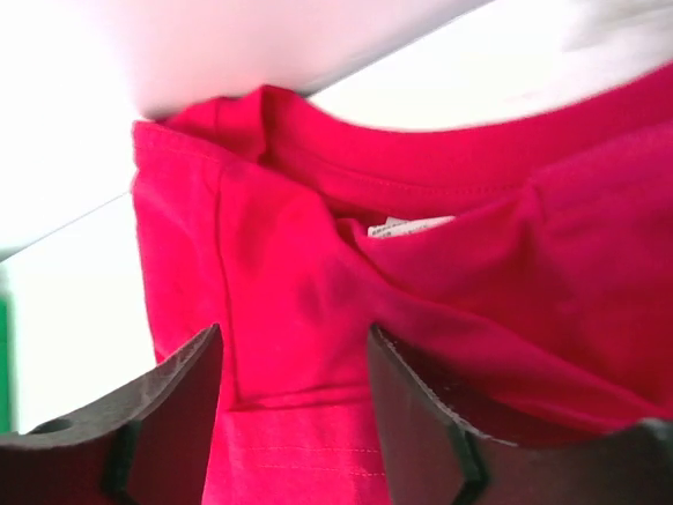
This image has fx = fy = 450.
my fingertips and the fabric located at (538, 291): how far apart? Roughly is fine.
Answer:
7 cm
